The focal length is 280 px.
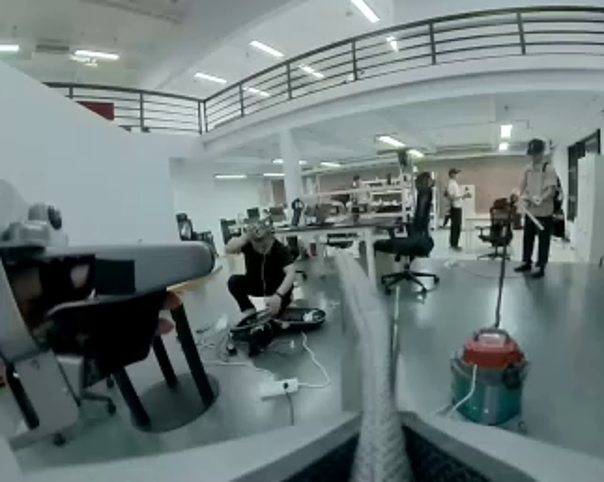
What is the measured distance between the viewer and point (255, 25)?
5.77 metres

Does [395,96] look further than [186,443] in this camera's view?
Yes

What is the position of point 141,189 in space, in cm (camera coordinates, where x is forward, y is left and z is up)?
(414.4, 237.7, 76.8)

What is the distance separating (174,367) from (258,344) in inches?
26.58

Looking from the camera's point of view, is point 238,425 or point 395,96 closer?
point 238,425

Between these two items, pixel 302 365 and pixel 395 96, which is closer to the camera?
pixel 302 365

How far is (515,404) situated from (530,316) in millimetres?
1354

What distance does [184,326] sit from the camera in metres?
1.54

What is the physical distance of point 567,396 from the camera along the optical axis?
836 mm

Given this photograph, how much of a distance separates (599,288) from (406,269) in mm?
2154

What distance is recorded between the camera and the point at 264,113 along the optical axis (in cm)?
539.9

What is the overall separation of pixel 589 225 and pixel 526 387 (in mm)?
3697

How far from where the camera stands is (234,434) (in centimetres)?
124.0

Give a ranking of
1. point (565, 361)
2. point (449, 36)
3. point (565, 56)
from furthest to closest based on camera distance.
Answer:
point (449, 36), point (565, 56), point (565, 361)

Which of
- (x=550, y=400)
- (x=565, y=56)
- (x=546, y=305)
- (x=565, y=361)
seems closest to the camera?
(x=550, y=400)

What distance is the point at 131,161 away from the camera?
158.71 inches

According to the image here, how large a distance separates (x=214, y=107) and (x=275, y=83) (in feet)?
6.42

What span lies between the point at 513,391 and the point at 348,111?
4.57 metres

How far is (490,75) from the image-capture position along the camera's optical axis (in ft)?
9.89

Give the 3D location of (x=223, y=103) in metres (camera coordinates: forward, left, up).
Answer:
(6.588, 1.935, 3.198)

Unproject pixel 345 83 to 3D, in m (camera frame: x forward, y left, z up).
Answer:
(4.399, -0.592, 2.621)

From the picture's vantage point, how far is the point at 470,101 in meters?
3.63

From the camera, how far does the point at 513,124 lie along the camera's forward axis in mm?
4210
